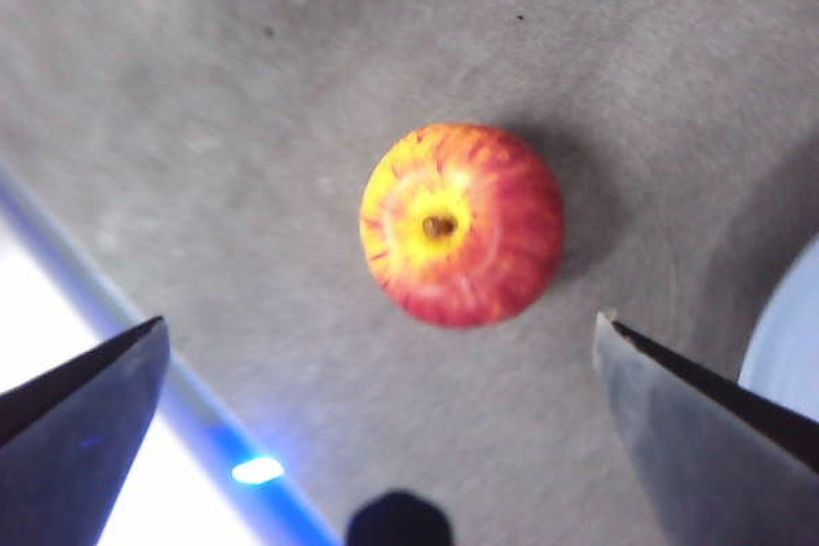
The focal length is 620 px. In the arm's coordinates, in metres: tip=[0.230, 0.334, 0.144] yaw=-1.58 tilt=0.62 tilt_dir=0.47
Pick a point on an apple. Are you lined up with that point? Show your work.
Apple: at (462, 223)
Going straight down, the gripper lands at: (459, 330)
Gap right in the picture ≈ 0.004 m
Gap up in the picture ≈ 0.034 m
Picture right, in the arm's axes = (cos(yaw), sin(yaw)) = (cos(-1.58), sin(-1.58)) = (-0.009, -1.000)
Picture up, in the arm's axes = (-sin(yaw), cos(yaw)) = (1.000, -0.009)
Move = gap right * picture right + gap up * picture up = 0.004 * (-0.009, -1.000) + 0.034 * (1.000, -0.009) = (0.034, -0.004) m
New position = tip + move = (0.230, 0.334) + (0.034, -0.004) = (0.264, 0.330) m
Length of the move = sqrt(0.034^2 + (-0.004)^2) = 0.034 m
Lined up (within 0.02 m)? 0.034 >= 0.02, so no
